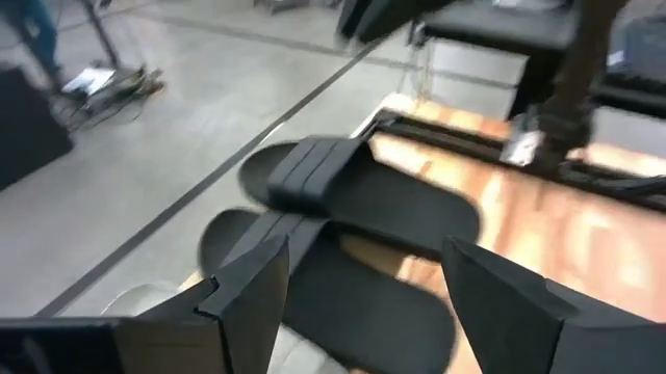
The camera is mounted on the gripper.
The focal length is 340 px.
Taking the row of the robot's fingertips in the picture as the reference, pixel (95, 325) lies below it.
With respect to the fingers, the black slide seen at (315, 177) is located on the left.
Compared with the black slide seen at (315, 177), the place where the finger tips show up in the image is lower.
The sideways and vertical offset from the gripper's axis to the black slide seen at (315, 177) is 3.1 cm left and 4.8 cm down.
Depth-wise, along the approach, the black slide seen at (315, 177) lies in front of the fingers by 22.6 cm.
